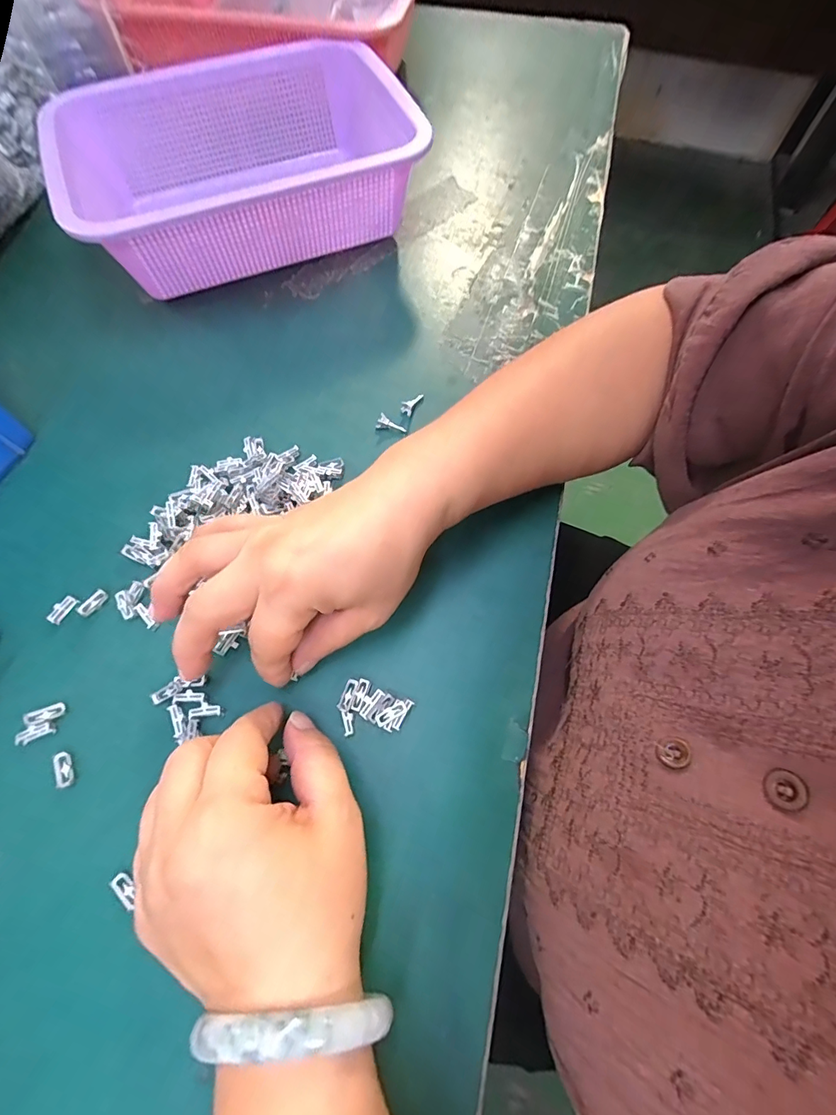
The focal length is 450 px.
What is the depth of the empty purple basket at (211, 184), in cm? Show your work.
Edge pixels: (51, 214), (427, 119)
True size ≈ 31.3 cm
Size in the image = √((427 − 51)² + (214 − 119)²) = 388 px
Distance = focal length × true size ÷ size in the image = 450 × 31.3 ÷ 388 = 36.3 cm
